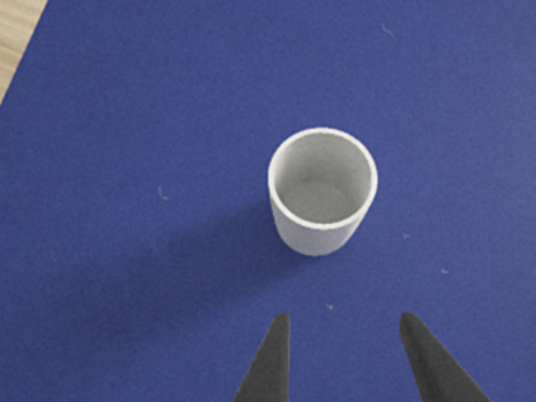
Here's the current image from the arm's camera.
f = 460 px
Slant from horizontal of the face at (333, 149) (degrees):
89
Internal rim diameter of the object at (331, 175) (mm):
35
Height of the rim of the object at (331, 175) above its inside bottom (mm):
43
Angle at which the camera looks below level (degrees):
70
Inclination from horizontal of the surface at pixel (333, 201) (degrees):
0
